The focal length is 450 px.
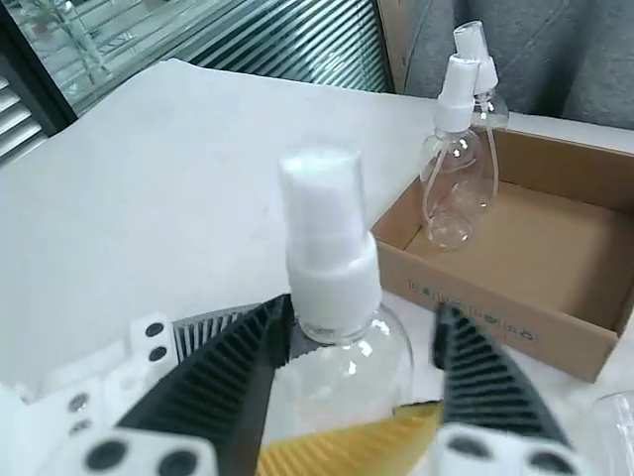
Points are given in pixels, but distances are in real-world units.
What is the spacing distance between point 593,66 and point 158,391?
0.433 metres

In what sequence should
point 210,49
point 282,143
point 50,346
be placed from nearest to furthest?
point 50,346, point 282,143, point 210,49

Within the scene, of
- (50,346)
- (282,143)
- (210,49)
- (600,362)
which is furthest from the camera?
(210,49)

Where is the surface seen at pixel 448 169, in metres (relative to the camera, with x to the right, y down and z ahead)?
(0.078, -0.044, 0.284)

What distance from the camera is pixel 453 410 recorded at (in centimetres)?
8.7

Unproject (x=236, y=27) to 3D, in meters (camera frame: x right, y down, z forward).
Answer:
(-0.182, -0.427, 0.908)

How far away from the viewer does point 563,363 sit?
263 millimetres

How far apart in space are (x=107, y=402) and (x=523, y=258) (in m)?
0.288

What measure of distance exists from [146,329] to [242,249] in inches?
9.43

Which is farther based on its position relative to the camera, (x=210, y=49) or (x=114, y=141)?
(x=210, y=49)

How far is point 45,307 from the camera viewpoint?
398 mm

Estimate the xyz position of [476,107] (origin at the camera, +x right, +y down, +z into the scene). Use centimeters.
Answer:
(10.1, -8.7, 30.0)

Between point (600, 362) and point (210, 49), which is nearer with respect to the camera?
point (600, 362)

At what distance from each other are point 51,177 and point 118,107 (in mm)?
154

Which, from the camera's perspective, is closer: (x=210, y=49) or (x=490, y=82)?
(x=490, y=82)

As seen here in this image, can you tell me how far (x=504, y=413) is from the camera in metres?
0.086

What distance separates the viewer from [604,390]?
257mm

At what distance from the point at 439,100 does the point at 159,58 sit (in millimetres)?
695

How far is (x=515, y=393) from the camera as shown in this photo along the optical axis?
9.1cm

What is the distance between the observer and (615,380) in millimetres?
259

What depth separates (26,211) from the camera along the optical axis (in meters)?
0.510

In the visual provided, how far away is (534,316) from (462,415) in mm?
191

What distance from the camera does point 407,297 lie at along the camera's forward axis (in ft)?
1.055
